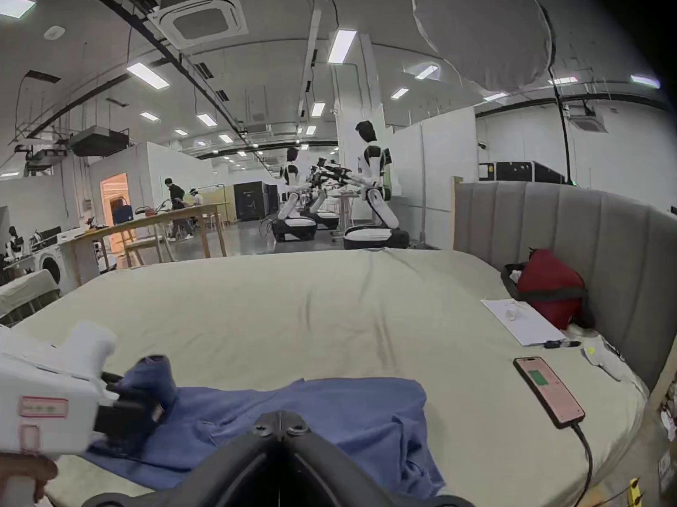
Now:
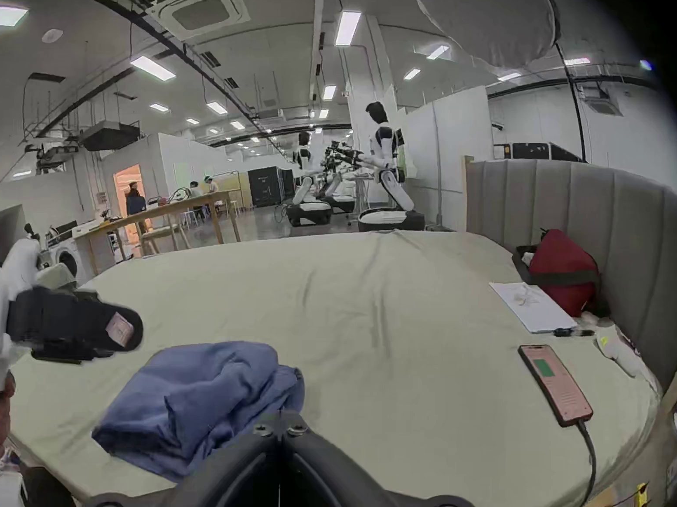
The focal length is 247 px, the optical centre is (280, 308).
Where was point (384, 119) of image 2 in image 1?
[373, 138]
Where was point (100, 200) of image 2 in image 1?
[85, 207]
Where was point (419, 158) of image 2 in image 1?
[404, 176]
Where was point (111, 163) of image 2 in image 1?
[98, 170]
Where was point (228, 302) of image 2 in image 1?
[228, 317]
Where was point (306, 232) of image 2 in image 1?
[292, 248]
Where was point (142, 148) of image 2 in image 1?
[130, 157]
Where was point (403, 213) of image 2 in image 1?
[387, 231]
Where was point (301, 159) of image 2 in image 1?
[288, 175]
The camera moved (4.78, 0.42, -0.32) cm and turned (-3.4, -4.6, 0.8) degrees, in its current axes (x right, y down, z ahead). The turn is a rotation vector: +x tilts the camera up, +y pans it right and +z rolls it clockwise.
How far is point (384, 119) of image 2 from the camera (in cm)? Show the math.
Same point in image 1: (373, 138)
Lens distortion: too large to triangulate
Depth ≈ 186.5 cm
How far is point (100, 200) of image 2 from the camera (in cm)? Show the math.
Same point in image 1: (85, 207)
Lens distortion: too large to triangulate
Depth ≈ 589.6 cm
